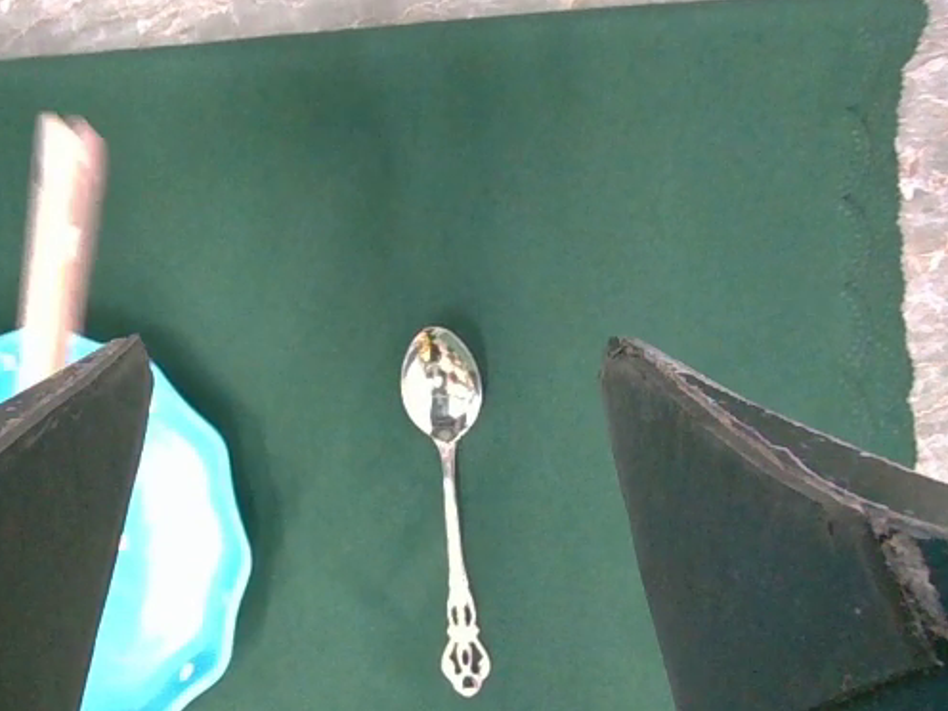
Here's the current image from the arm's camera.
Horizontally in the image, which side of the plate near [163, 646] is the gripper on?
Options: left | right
right
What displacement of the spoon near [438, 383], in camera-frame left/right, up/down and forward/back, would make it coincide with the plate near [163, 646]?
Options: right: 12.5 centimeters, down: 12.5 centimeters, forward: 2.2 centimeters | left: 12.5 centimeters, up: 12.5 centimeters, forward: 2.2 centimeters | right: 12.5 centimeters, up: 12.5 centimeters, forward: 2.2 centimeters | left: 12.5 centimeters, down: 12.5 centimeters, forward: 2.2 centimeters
left: 12.5 centimeters, down: 12.5 centimeters, forward: 2.2 centimeters
